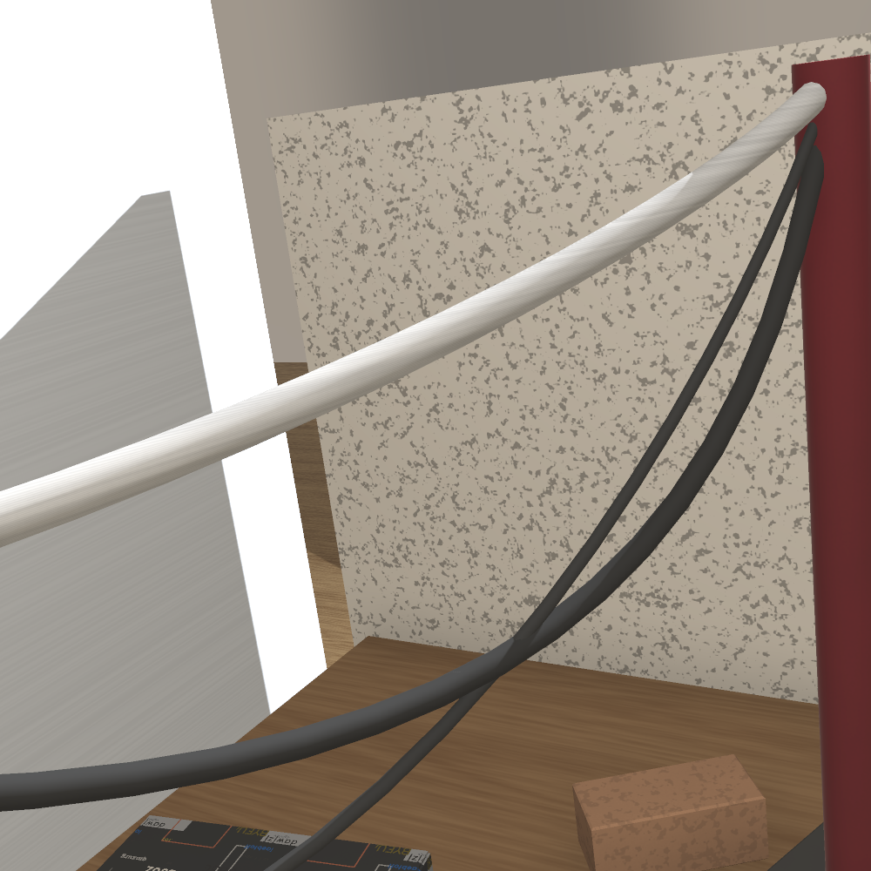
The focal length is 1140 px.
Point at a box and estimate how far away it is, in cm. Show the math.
Location: (672, 818)
Edge pixels: (579, 838), (765, 803)
Apparent size = √((765 - 579)² + (838 - 803)²) = 189 px
Real size ≈ 7.3 cm
Distance = focal length · real size / apparent size = 1140 · 7.3 / 189 = 44.0 cm
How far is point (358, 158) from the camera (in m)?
0.588
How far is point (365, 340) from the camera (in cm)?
62.1
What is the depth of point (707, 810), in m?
0.438
